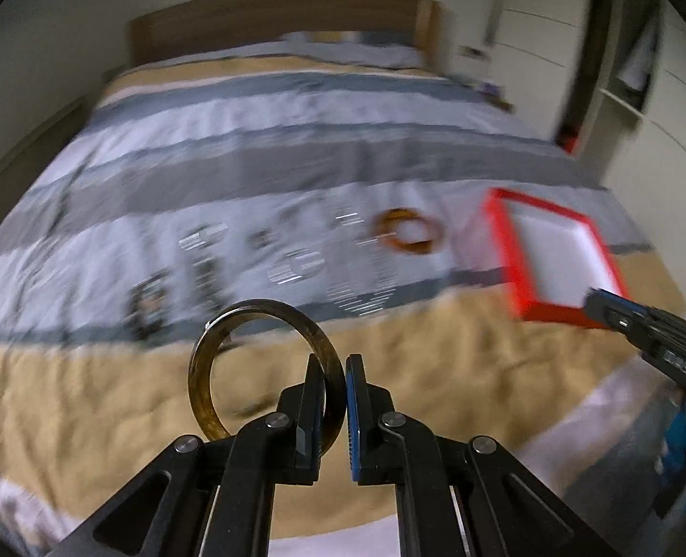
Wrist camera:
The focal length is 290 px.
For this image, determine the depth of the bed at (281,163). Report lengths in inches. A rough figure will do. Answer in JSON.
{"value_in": 17}
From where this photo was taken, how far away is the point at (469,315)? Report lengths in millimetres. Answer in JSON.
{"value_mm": 260}
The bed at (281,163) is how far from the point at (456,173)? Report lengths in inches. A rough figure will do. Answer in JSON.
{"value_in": 12}
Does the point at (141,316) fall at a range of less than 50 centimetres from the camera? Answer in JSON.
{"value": true}
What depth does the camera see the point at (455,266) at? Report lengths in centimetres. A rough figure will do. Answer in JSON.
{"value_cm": 31}
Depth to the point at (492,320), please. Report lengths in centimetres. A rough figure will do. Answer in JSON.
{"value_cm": 26}
